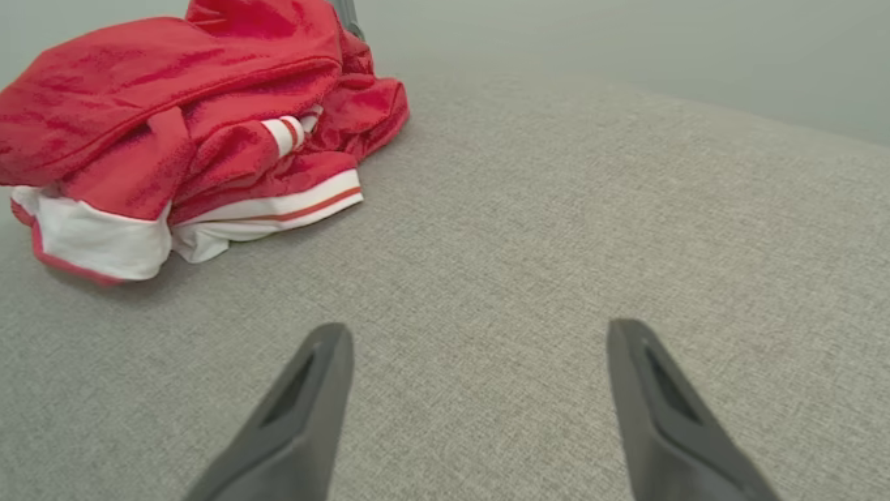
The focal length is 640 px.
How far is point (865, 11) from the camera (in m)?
0.582
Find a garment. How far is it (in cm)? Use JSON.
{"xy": [178, 136], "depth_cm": 29.4}
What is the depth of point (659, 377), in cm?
9.4
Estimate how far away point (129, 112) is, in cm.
32.5
